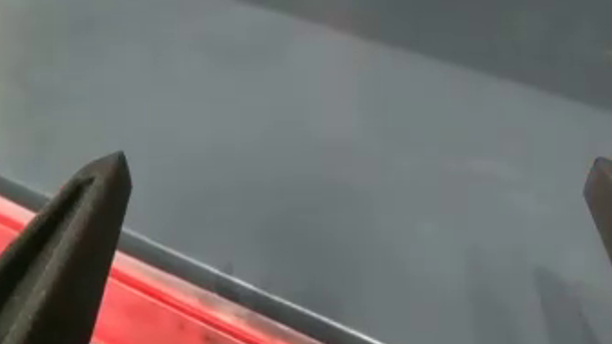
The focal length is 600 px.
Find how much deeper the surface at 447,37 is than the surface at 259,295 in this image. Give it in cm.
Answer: Estimated 7.2 centimetres.
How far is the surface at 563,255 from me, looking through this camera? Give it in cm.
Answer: Somewhere near 17.5 centimetres.
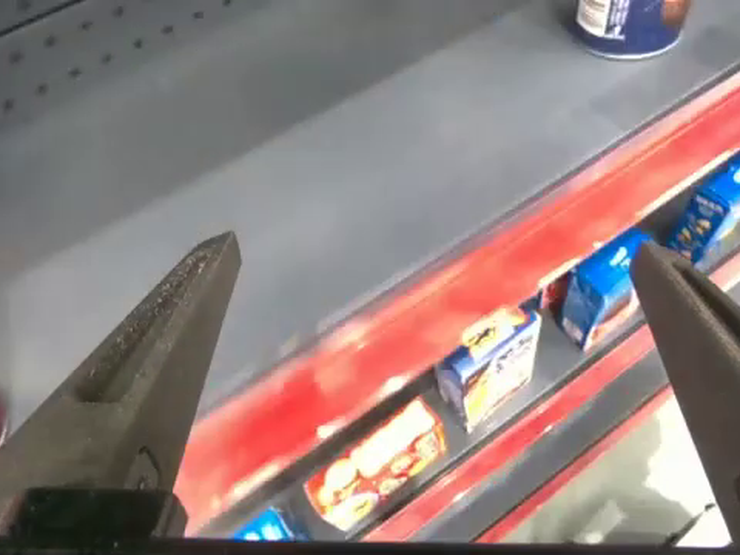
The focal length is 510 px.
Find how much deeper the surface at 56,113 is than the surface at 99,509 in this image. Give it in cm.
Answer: Estimated 28.1 centimetres.
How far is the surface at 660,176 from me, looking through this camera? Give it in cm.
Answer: Somewhere near 27.0 centimetres.
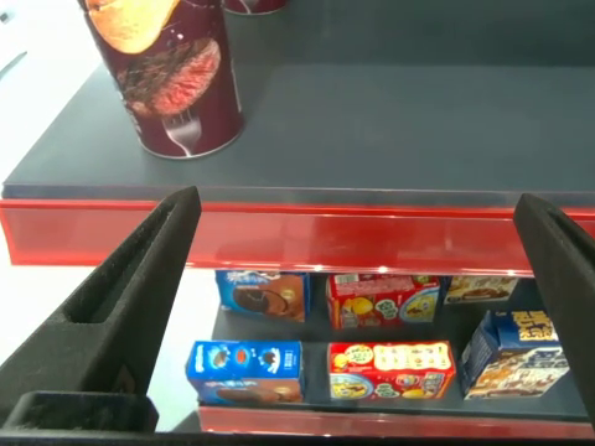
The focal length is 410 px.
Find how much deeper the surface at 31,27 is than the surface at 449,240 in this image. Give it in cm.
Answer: Estimated 233.0 centimetres.
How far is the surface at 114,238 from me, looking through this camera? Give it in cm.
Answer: Somewhere near 23.1 centimetres.
